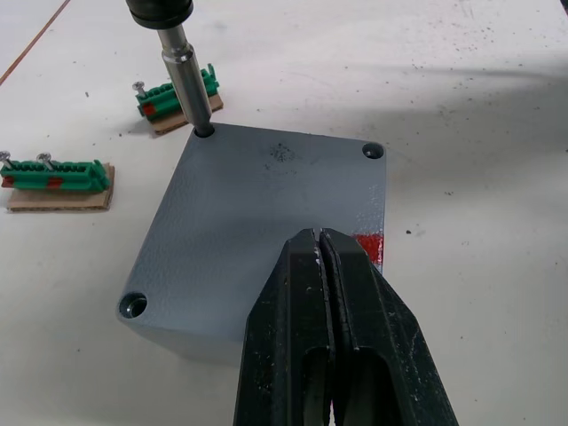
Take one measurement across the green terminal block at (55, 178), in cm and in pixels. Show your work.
Physical size ~ 1.4 cm
Endpoints: (55, 161), (55, 189)
Size in pixels = 189 - 161 = 28 px
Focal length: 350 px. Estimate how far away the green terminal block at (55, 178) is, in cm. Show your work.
Distance = focal length * physical size / size in pixels = 350 * 1.4 / 28 = 17.5 cm
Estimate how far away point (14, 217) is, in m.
0.179
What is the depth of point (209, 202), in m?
0.112
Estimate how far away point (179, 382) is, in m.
0.136
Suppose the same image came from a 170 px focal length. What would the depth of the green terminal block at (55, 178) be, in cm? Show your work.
Distance = focal length * physical size / size in pixels = 170 * 1.4 / 28 = 8.5 cm
